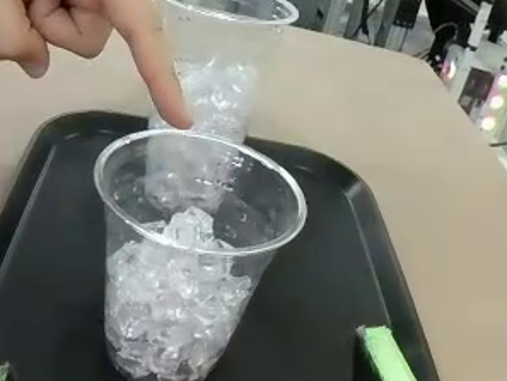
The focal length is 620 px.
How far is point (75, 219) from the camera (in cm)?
40.0
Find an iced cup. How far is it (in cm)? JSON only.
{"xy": [192, 253], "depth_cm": 22.8}
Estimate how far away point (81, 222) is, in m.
0.398
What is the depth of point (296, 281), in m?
0.387
